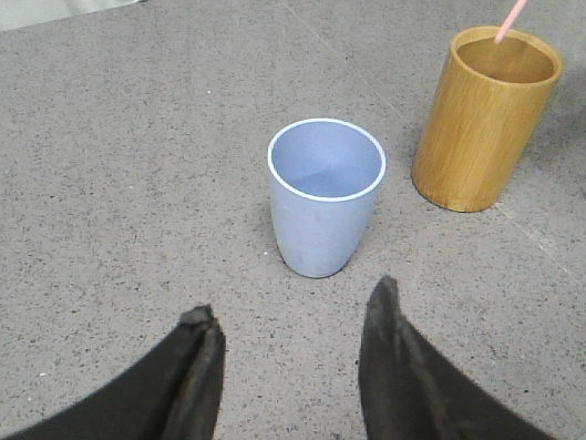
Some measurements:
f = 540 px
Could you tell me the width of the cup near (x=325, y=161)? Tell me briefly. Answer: A gripper closing on the cup near (x=325, y=161) needs an opening of about 2.7 in.
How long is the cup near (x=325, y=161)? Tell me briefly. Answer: The actual length of the cup near (x=325, y=161) is close to 4.6 in.
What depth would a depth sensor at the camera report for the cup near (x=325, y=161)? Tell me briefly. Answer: Seen from the camera, the cup near (x=325, y=161) lies at a depth of 15.9 in.
